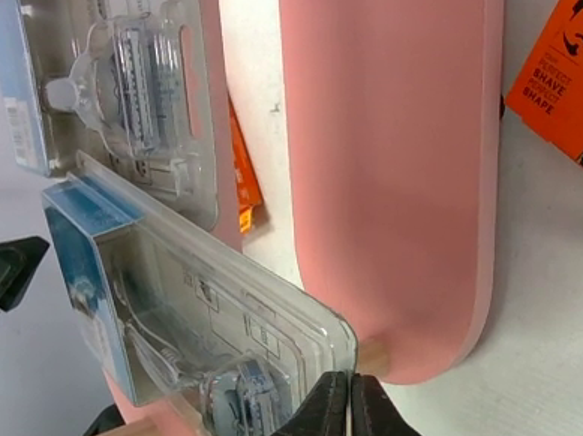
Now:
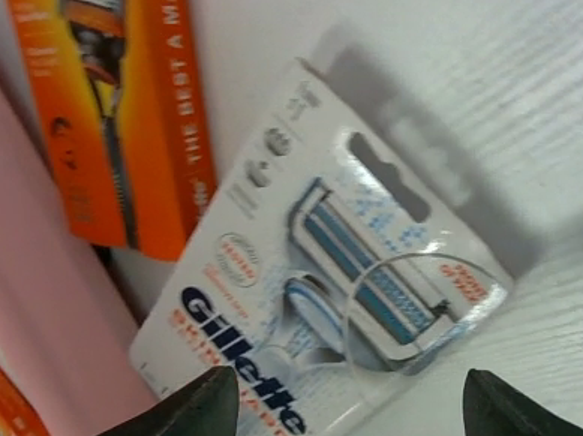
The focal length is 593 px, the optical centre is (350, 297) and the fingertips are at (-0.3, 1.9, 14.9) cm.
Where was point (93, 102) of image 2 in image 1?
out of view
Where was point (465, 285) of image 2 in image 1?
out of view
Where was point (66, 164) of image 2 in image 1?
[566, 43]
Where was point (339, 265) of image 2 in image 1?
out of view
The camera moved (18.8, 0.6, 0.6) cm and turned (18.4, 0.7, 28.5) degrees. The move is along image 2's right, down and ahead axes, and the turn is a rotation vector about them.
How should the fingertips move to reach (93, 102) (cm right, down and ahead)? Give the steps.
Match in image 1: out of view, so can't triangulate
Estimated depth ~ 25.8 cm
Right of the camera ~ -11.3 cm
Down from the camera ~ -8.6 cm
Offset = (right, down, depth) - fingertips = (-11.3, -8.6, 25.8) - (-0.3, 1.9, 14.9) = (-11.0, -10.5, 10.9) cm
Would the fingertips close on that exact spot? no
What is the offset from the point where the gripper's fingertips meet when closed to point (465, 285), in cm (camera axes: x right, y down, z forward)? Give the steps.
Match in image 1: out of view, so can't triangulate
Estimated depth ~ 18.7 cm
Right of the camera = (x - centre x) * depth / focal length = (465 - 350) * 18.7 / 593 = 3.6 cm
Down from the camera = (y - centre y) * depth / focal length = (285 - 297) * 18.7 / 593 = -0.4 cm
Offset = (right, down, depth) - fingertips = (3.6, -0.4, 18.7) - (-0.3, 1.9, 14.9) = (3.9, -2.3, 3.8) cm
Would the fingertips close on that exact spot? no
